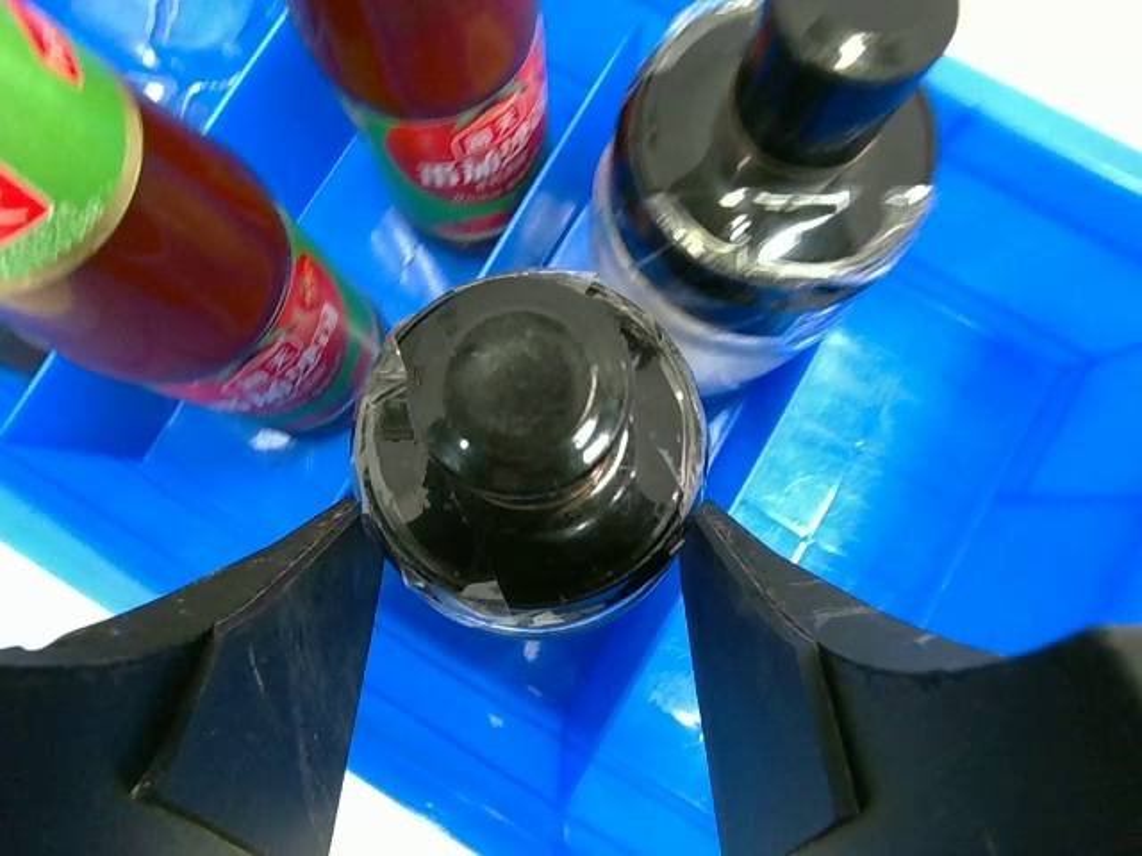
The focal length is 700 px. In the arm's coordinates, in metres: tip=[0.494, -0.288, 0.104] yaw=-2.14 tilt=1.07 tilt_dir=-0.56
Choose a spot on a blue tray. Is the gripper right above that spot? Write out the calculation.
Blue tray: pixel (937, 462)
Going straight down, the gripper lands at: (532, 513)
Offset right in the picture ≈ 0.125 m
Offset up in the picture ≈ 0.022 m
Picture right, in the arm's axes = (cos(yaw), sin(yaw)) = (cos(-2.14), sin(-2.14)) = (-0.539, -0.842)
Picture up, in the arm's axes = (-sin(yaw), cos(yaw)) = (0.842, -0.539)
Move = offset right × picture right + offset up × picture up = 0.125 × (-0.539, -0.842) + 0.022 × (0.842, -0.539) = (-0.049, -0.117) m
New position = tip + move = (0.494, -0.288) + (-0.049, -0.117) = (0.445, -0.405) m
Length of the move = √((-0.049)² + (-0.117)²) = 0.127 m
Lined up (within 0.02 m)? 0.127 ≥ 0.02, so no
